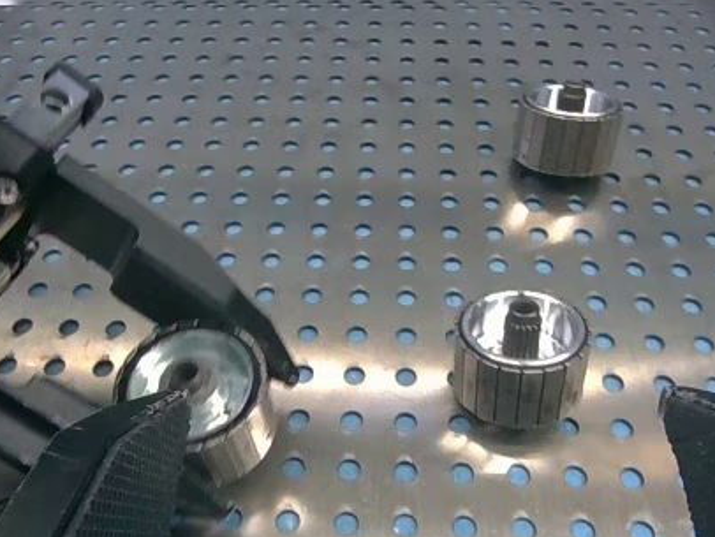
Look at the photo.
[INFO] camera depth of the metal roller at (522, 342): 185 mm
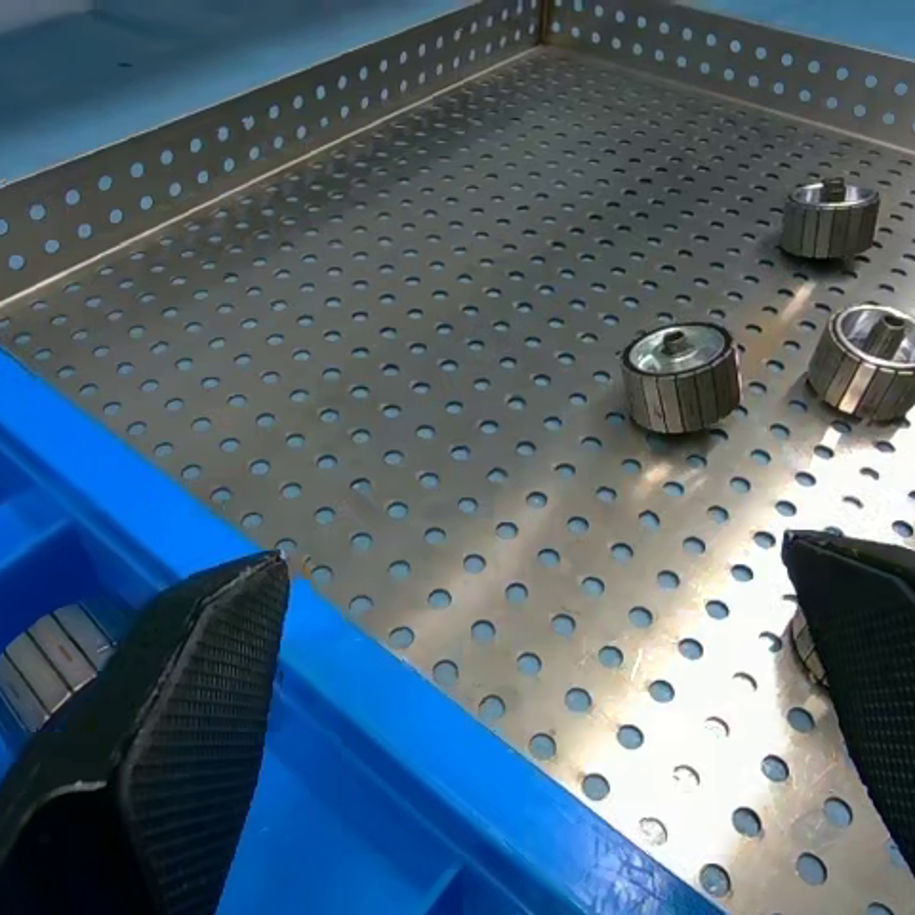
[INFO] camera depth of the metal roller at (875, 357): 249 mm
